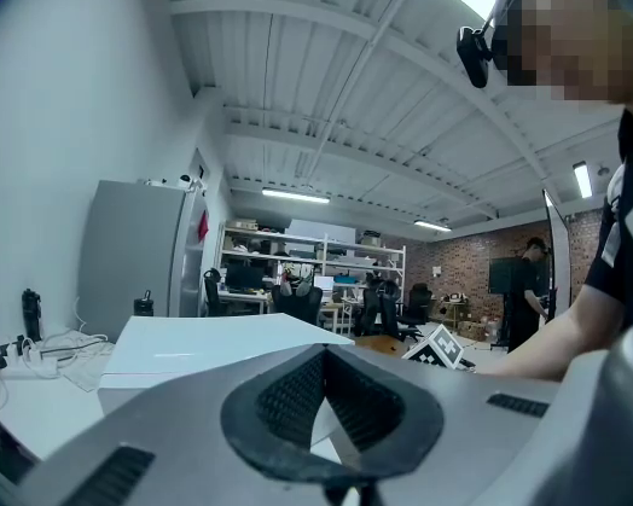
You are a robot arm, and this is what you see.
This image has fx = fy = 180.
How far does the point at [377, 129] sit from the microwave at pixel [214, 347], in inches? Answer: 99.6 inches
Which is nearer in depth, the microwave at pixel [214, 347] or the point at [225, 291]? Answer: The microwave at pixel [214, 347]
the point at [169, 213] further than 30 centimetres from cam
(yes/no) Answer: Yes
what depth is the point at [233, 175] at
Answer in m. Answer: 3.348 metres
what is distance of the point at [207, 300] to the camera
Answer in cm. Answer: 228.1 centimetres
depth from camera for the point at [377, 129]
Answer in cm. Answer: 193.1 centimetres
